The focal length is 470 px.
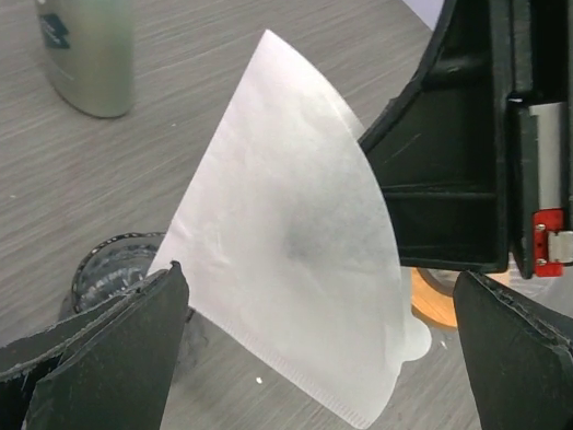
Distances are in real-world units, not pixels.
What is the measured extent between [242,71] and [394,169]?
0.43 metres

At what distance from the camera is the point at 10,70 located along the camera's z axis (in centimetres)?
46.8

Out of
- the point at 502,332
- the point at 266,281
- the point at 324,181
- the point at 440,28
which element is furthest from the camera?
the point at 266,281

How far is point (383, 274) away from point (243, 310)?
5.9cm

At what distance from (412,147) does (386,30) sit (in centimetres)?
56.9

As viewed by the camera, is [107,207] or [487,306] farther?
[107,207]

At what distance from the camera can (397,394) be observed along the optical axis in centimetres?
41.5

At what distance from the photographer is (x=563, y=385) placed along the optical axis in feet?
0.25

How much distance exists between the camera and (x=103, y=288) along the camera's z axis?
1.038 ft

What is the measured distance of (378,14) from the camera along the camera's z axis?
0.67 m

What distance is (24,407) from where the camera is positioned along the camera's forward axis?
72mm

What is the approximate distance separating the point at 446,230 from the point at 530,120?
0.149 feet

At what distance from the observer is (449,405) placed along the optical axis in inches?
16.61

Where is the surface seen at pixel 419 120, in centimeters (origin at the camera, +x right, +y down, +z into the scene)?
(4.2, -3.0, 14.8)

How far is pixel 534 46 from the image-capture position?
123 millimetres

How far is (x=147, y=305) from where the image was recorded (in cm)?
11.9

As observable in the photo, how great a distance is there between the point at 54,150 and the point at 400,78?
16.47 inches

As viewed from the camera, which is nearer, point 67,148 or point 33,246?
point 33,246

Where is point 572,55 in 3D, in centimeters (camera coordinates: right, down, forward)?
(7.0, -3.9, 11.0)

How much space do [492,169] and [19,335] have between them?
359 millimetres

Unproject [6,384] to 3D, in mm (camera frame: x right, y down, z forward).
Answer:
(-39, 24, 69)

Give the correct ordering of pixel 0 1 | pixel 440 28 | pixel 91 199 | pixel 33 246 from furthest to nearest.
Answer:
1. pixel 0 1
2. pixel 91 199
3. pixel 33 246
4. pixel 440 28
